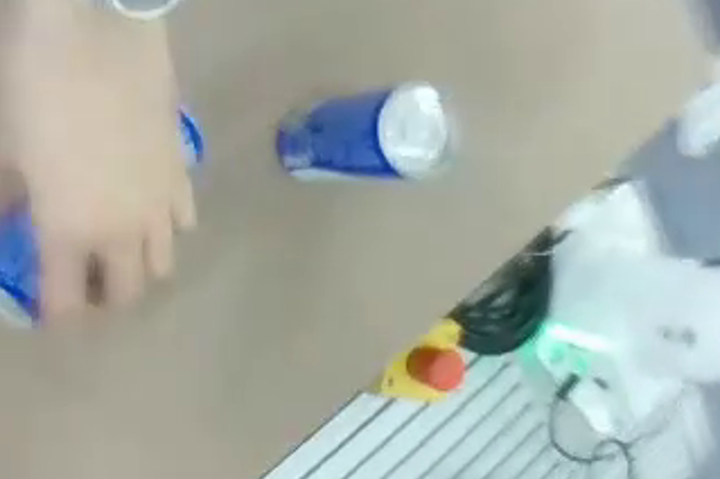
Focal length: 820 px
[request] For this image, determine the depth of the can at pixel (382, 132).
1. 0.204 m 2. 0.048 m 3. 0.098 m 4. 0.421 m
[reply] 4. 0.421 m
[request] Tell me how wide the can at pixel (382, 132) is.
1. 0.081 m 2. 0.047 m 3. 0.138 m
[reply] 2. 0.047 m
